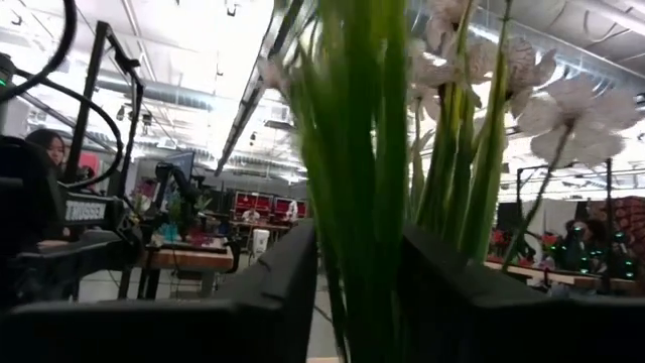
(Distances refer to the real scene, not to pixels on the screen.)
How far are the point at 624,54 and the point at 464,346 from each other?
4339 millimetres

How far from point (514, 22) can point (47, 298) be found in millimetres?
3533

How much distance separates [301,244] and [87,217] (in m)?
0.393

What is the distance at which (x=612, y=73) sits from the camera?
10.312 ft

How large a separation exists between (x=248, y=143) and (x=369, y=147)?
17.122 ft

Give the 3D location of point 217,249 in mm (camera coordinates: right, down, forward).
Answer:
(-503, 341, 1566)

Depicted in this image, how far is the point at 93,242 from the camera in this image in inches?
15.44

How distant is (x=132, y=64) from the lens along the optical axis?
6.553ft

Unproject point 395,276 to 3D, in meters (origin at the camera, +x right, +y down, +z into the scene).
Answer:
(0.022, 0.030, 0.098)

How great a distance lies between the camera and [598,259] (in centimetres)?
260.8

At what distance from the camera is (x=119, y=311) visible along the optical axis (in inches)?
1.40

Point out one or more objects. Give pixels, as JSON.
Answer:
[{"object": "blossoms", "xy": [564, 112]}, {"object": "person", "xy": [45, 146]}]

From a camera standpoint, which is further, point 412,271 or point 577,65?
point 577,65

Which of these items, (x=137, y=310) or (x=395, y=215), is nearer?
(x=137, y=310)

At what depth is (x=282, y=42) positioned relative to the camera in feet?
7.836

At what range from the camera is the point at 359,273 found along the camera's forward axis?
0.323 ft

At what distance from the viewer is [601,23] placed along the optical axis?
275.3 cm
